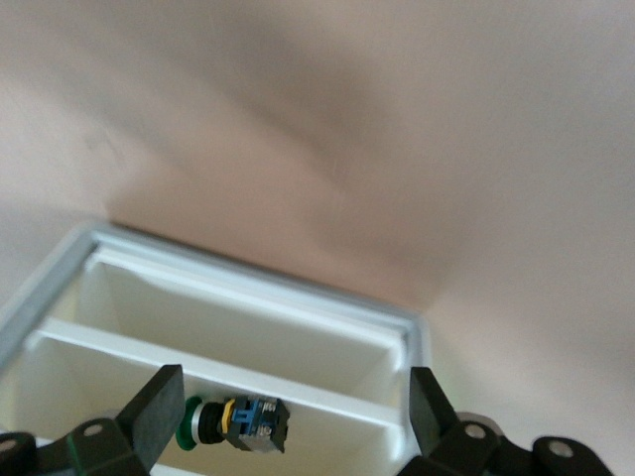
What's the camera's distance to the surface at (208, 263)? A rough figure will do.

30 centimeters

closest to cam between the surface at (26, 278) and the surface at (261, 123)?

the surface at (261, 123)

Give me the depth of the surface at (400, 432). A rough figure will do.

26 centimeters

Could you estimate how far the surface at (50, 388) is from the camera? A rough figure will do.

27 centimeters

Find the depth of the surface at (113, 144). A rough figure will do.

25 centimeters

